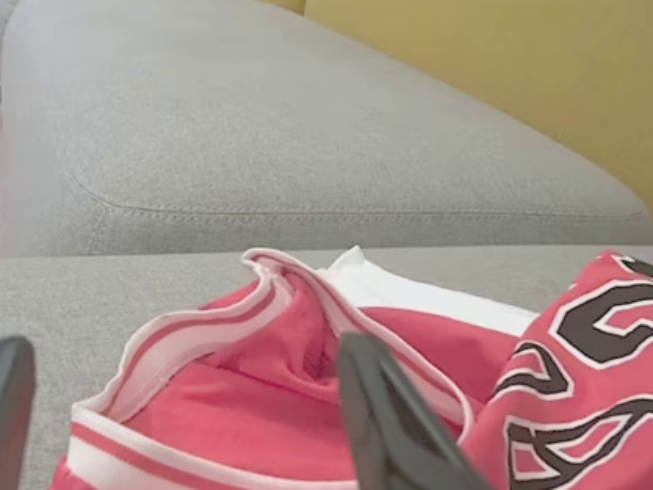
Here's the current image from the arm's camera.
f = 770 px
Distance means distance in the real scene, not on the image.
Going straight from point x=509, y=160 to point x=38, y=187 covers 42.2 centimetres.
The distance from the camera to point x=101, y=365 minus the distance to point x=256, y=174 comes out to -33.5 centimetres.
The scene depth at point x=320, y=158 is 65.3 centimetres.
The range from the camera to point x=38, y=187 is 63.2 centimetres.
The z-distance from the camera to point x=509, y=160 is 74.2 centimetres.
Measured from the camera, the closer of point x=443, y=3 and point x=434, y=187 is point x=434, y=187.
